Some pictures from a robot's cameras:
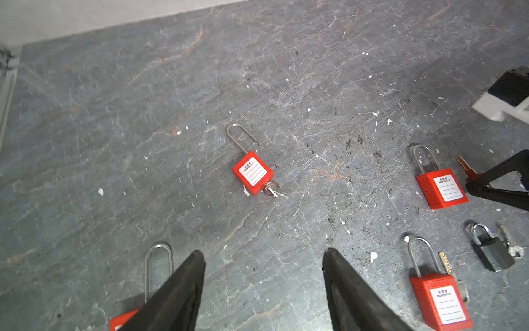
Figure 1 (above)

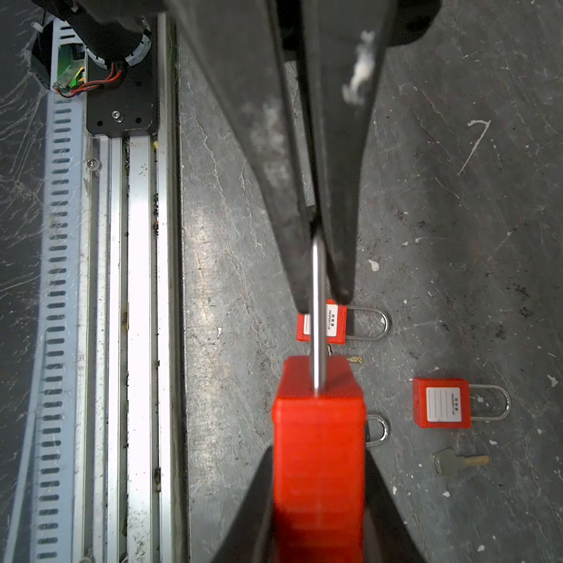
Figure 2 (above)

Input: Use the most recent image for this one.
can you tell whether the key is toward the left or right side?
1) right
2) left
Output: 1)
